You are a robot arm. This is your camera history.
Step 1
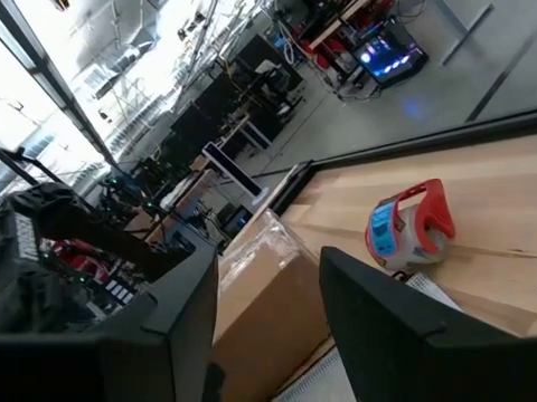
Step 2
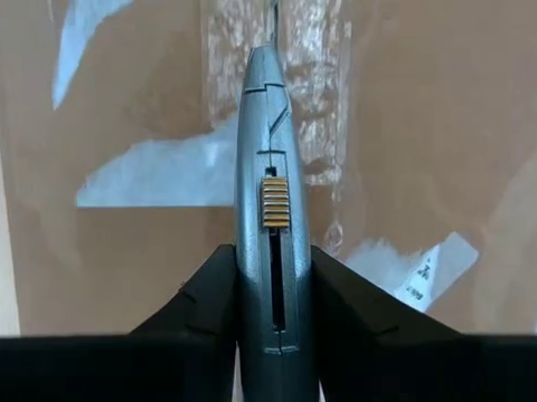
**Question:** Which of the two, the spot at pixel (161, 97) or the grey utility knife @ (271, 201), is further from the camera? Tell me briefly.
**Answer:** The spot at pixel (161, 97) is further away.

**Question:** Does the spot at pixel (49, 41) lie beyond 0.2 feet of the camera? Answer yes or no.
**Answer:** Yes.

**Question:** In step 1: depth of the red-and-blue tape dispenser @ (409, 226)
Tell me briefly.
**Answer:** I'd say 1.2 feet.

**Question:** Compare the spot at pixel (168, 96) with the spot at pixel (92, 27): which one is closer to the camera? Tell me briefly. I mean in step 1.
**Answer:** I'd say the spot at pixel (92, 27).

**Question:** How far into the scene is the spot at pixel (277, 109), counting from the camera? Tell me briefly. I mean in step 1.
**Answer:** 15.7 feet, roughly.

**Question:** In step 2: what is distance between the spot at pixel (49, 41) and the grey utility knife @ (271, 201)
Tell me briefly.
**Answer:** ~0.3 feet

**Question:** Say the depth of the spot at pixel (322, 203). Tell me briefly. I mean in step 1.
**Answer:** Estimated at 2.2 feet.

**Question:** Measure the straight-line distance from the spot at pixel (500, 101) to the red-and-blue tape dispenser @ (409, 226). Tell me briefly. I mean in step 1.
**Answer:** About 7.7 feet apart.

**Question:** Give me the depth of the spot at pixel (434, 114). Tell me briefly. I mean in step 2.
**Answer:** The camera is 0.4 feet from the spot at pixel (434, 114).

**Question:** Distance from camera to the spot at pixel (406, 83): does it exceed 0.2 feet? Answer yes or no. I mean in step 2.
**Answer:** Yes.

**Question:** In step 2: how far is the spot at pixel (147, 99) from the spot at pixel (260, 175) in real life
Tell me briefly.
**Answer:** Just about 0.2 feet.

